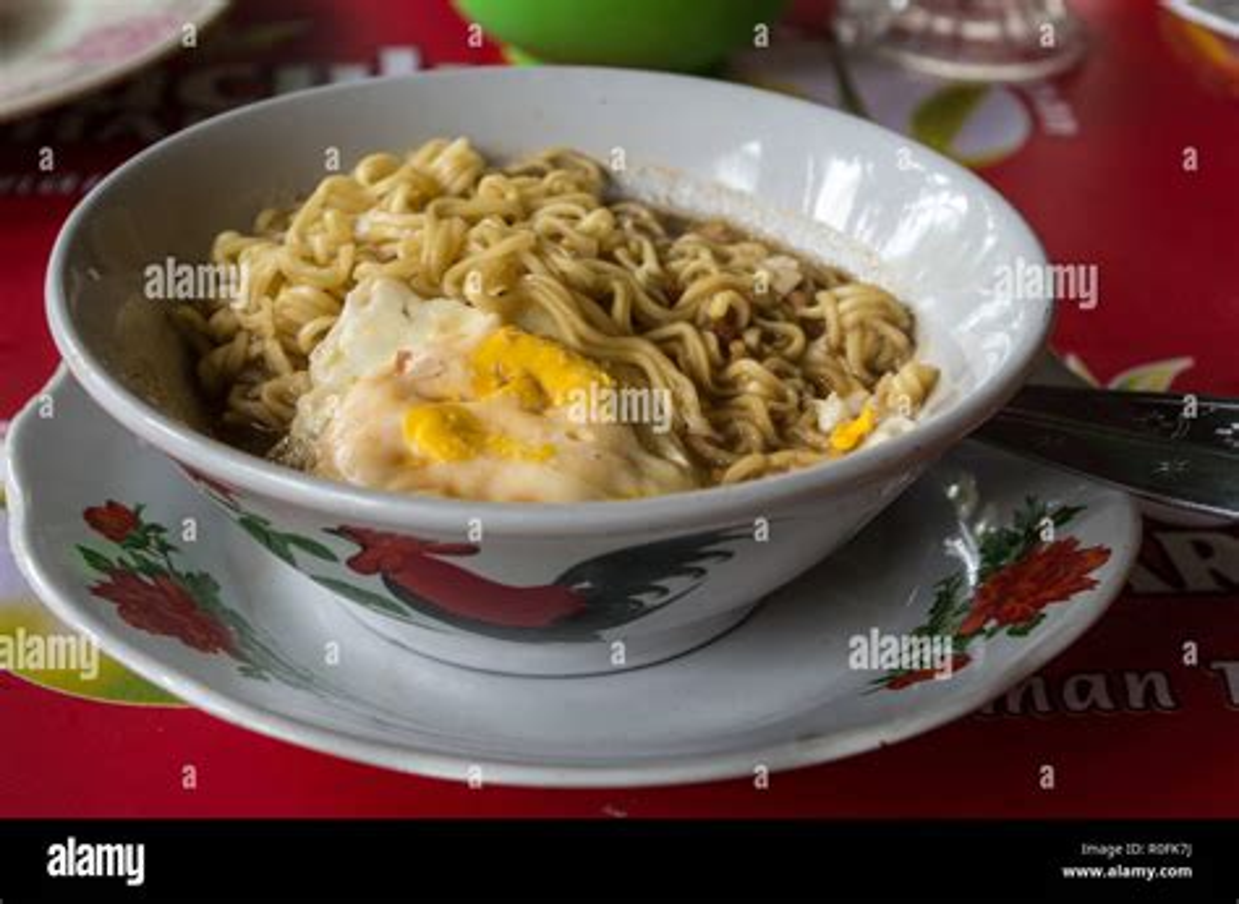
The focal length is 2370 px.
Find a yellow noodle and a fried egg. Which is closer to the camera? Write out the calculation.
Yellow noodle: pixel (576, 286), depth ≈ 44.1 cm
Fried egg: pixel (463, 408), depth ≈ 38.8 cm
Comparison: 38.8 < 44.1
Closer to the camera: fried egg
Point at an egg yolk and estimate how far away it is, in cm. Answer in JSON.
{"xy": [497, 380], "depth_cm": 39.6}
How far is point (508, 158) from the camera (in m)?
0.486
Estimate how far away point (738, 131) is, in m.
0.478
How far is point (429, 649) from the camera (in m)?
0.388
